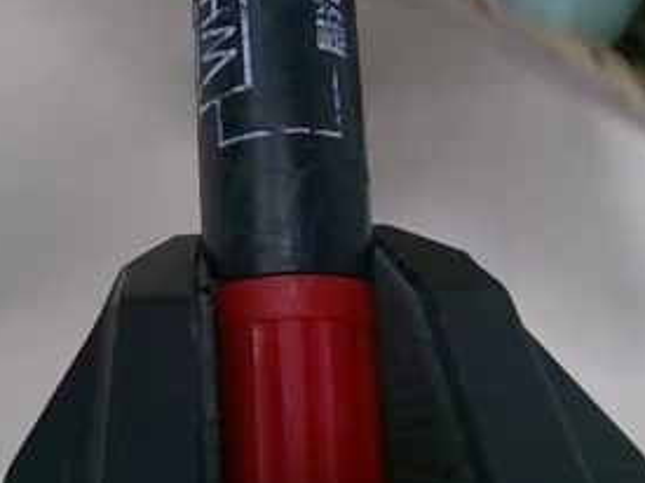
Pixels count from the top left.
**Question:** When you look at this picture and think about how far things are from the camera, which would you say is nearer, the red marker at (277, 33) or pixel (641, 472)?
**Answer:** Pixel (641, 472).

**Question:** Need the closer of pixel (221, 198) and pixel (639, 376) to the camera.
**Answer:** Pixel (221, 198).

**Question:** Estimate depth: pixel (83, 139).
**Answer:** 18 cm.

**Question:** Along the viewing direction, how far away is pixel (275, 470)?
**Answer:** 8 cm.

